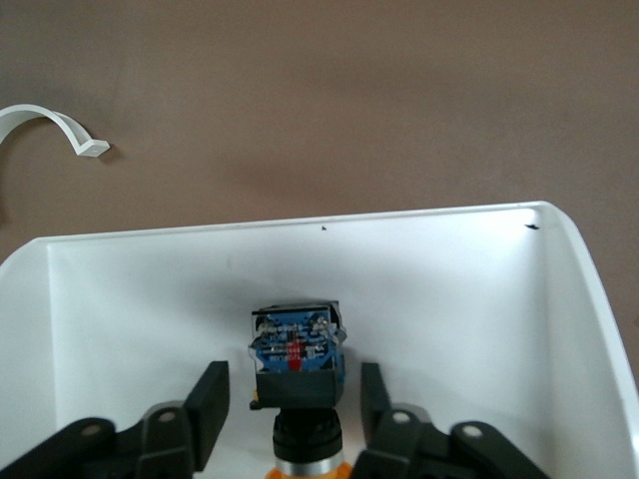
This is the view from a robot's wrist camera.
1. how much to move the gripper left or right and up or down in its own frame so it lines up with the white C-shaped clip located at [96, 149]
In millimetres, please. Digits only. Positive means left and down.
(+238, -131)
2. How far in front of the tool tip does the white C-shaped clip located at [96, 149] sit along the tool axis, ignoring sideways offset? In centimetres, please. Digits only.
28.3
